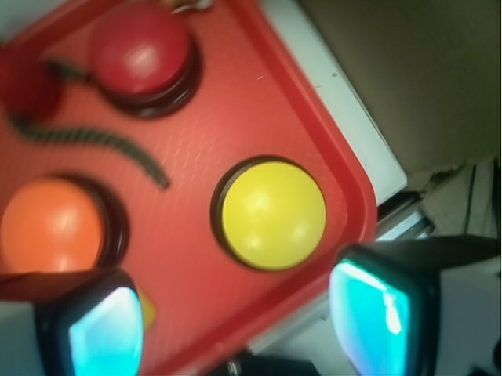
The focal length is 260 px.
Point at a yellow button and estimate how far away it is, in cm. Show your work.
Location: (272, 215)
Endpoints: (210, 213), (326, 213)
Size in the image = 326 - 210 = 116 px
Physical size ≈ 8.0 cm
Depth = focal length · physical size / size in the image = 260 · 8.0 / 116 = 17.9 cm
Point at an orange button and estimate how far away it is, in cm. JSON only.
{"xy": [50, 226], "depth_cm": 16.0}
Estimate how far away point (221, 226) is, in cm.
17.2
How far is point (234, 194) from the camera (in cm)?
16.9
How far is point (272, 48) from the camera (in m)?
0.202
